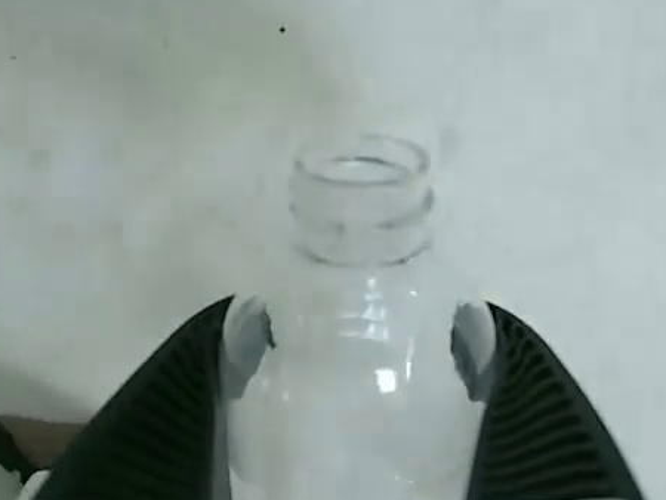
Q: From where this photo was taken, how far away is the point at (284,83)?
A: Around 162 millimeters.
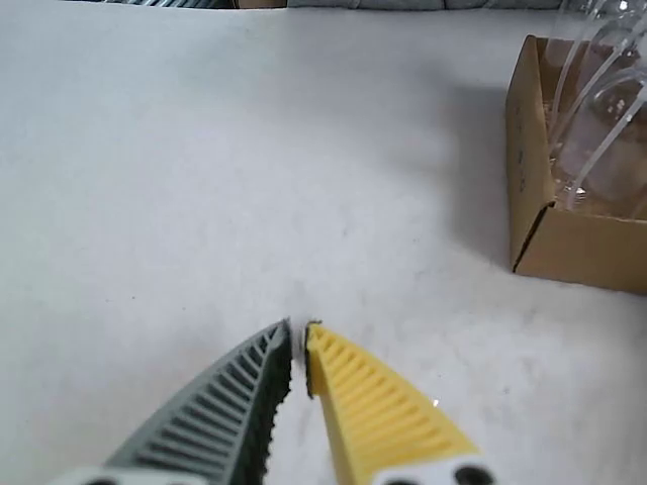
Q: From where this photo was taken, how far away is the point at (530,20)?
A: Around 442 millimeters.
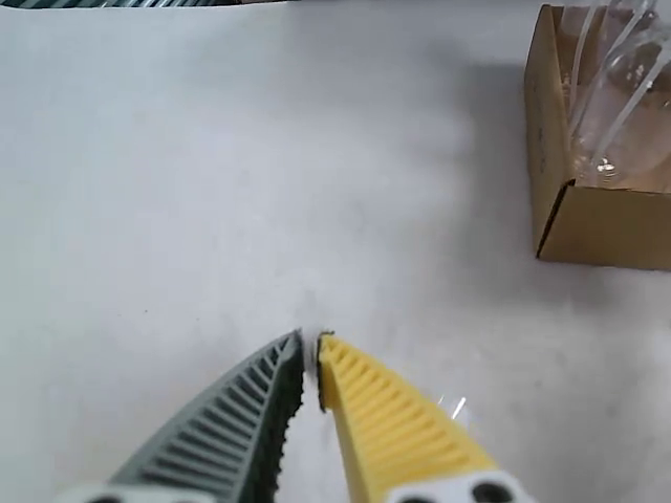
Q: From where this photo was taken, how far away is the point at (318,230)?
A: Around 286 millimeters.
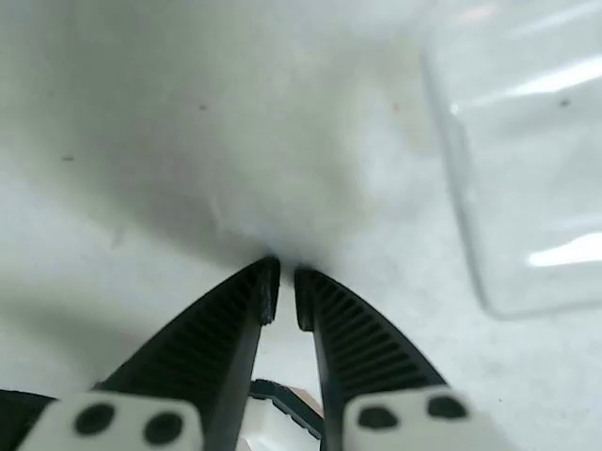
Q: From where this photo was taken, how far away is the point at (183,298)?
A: Around 153 millimeters.
